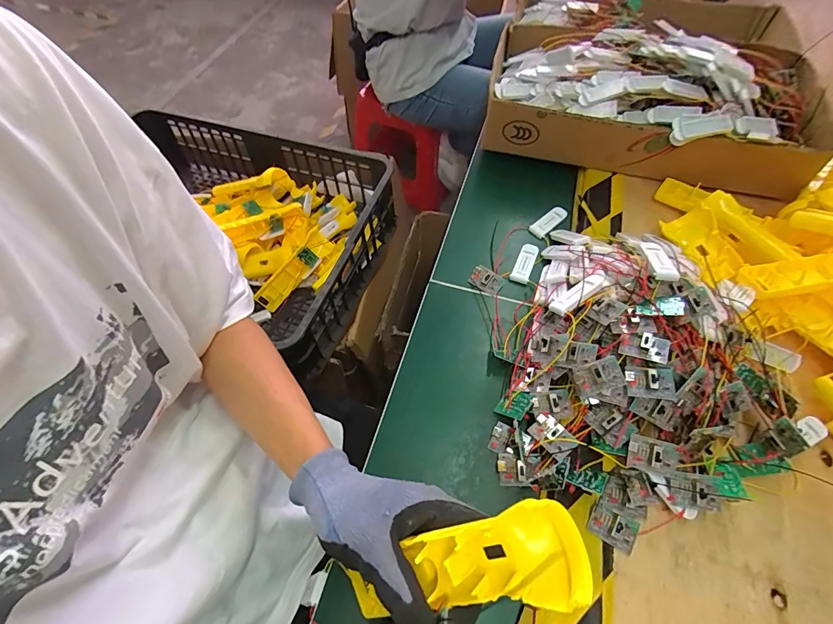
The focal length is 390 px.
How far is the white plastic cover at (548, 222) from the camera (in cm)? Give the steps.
Edge pixels: (533, 235), (562, 208)
Actual span ≈ 5.1 cm
Span in the image = sqrt((562 - 533)^2 + (235 - 208)^2) = 40 px
Distance = focal length * actual span / span in the image = 390 * 5.1 / 40 = 49.7 cm
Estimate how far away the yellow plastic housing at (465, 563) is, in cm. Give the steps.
Edge pixels: (403, 552), (587, 554)
Actual span ≈ 10.6 cm
Span in the image = sqrt((587 - 403)^2 + (554 - 552)^2) = 184 px
Distance = focal length * actual span / span in the image = 390 * 10.6 / 184 = 22.5 cm
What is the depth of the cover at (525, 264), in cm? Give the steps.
Edge pixels: (531, 244), (517, 282)
Actual span ≈ 4.9 cm
Span in the image = sqrt((531 - 517)^2 + (282 - 244)^2) = 40 px
Distance = focal length * actual span / span in the image = 390 * 4.9 / 40 = 47.8 cm
